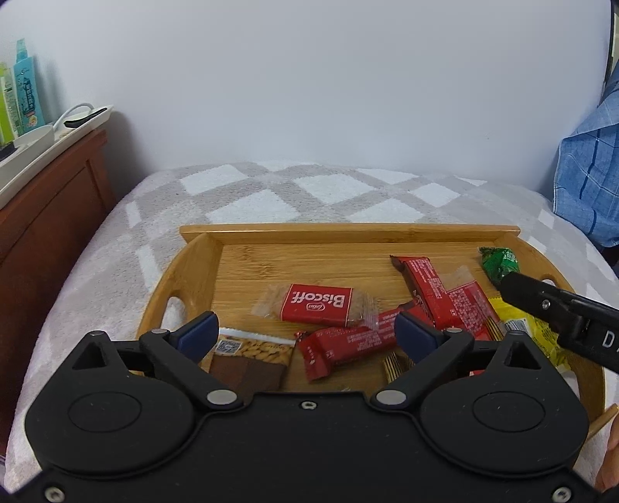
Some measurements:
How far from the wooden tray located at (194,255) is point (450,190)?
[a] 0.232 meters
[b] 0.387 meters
b
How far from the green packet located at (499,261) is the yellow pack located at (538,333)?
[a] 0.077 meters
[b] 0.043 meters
a
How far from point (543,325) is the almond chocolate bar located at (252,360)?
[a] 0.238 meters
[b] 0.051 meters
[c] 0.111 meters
a
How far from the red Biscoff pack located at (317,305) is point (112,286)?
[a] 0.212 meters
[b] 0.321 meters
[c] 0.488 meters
a
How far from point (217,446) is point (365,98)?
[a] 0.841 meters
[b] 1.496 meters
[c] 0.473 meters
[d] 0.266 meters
c
